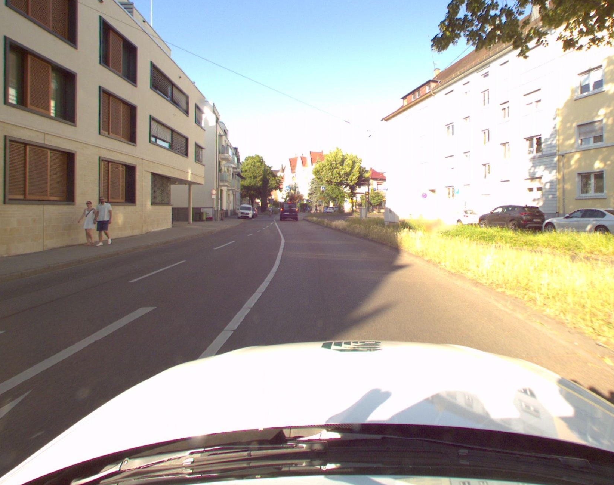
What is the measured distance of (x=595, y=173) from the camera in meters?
19.2

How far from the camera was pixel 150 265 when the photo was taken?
10857 millimetres

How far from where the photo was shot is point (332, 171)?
209 ft

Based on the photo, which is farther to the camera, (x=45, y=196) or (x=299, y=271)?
(x=45, y=196)

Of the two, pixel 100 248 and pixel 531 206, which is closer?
pixel 100 248

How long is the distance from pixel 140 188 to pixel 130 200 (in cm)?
97

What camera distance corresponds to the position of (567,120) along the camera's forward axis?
20.5 metres

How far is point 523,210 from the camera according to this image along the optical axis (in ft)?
64.3

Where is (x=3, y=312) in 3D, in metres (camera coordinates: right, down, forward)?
(-4.71, 1.04, 6.43)

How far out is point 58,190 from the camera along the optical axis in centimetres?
1459

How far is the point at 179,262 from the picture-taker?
11076 mm

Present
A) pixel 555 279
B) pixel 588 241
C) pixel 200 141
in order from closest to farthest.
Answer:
pixel 555 279
pixel 588 241
pixel 200 141

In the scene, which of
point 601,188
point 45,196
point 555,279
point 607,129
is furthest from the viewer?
point 601,188

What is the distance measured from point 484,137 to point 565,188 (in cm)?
966

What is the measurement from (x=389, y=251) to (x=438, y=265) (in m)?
3.73

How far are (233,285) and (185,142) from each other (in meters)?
22.1

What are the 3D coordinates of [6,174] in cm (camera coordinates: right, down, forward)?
(-907, -212, 1205)

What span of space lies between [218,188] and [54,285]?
1278 inches

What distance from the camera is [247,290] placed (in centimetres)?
703

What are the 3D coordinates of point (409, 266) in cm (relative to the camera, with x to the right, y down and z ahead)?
(256, 58, 878)

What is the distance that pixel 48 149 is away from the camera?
13.6m

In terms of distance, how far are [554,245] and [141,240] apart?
57.0 feet
